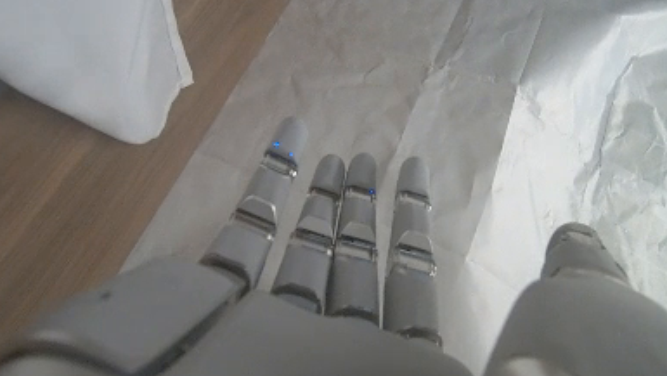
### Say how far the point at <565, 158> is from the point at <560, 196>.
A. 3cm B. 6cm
B

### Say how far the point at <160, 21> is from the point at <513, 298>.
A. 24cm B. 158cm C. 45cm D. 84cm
C

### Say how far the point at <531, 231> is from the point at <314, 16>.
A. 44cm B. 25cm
A

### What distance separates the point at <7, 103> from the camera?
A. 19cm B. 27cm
B

